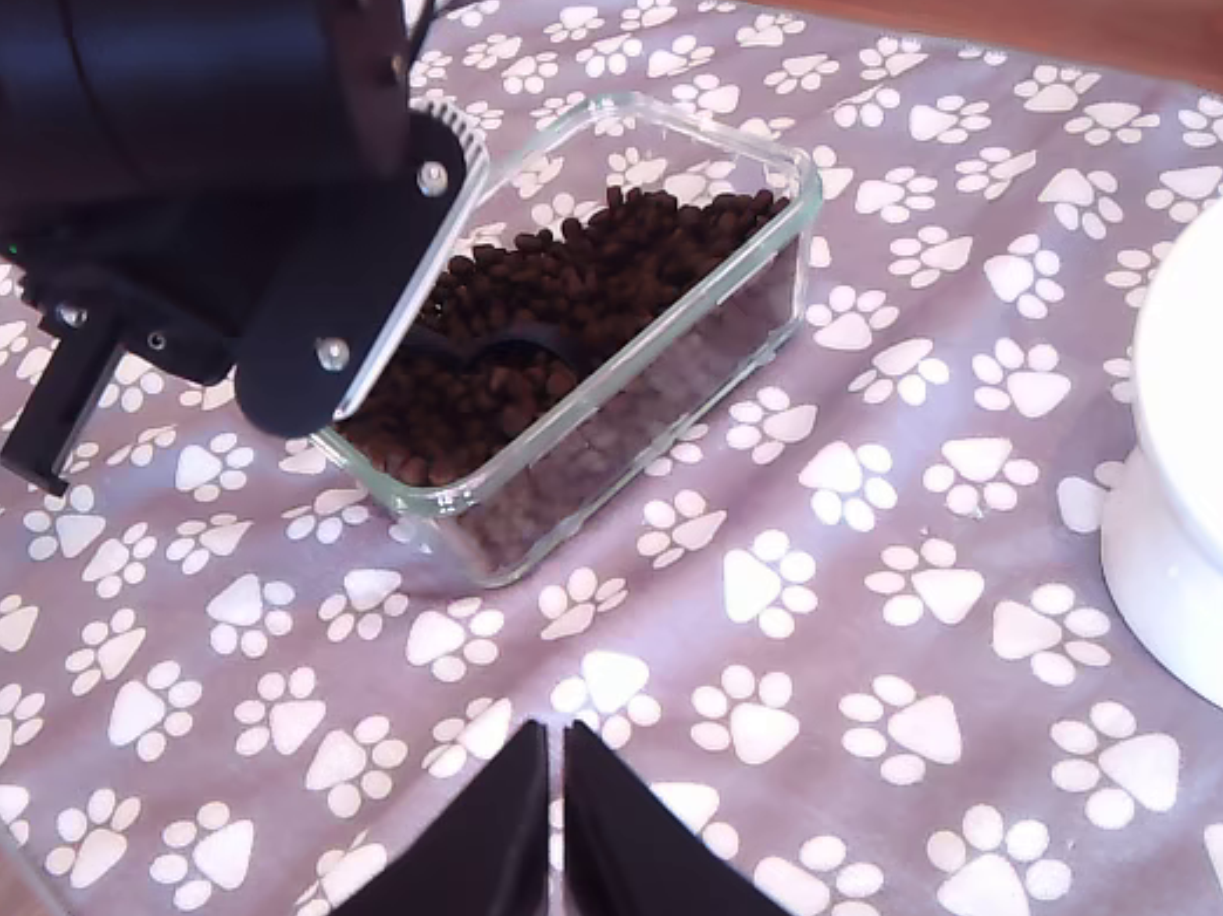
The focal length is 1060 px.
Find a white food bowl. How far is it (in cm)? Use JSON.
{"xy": [1186, 525], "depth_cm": 25.0}
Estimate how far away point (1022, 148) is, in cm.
42.8
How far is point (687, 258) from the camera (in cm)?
37.6
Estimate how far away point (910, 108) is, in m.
0.462
